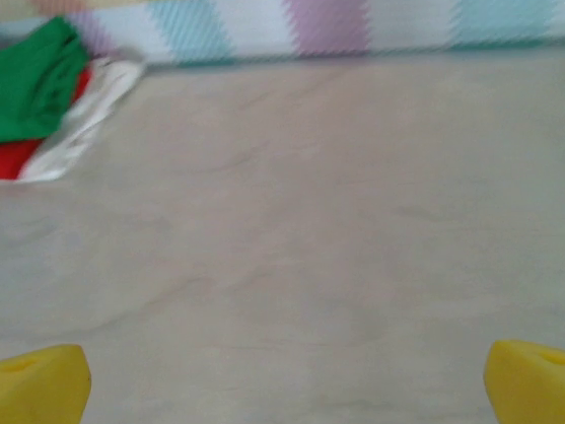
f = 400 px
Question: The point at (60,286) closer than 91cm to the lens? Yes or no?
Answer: Yes.

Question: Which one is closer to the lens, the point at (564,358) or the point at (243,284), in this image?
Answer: The point at (564,358).

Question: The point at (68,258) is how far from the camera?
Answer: Roughly 40.3cm.

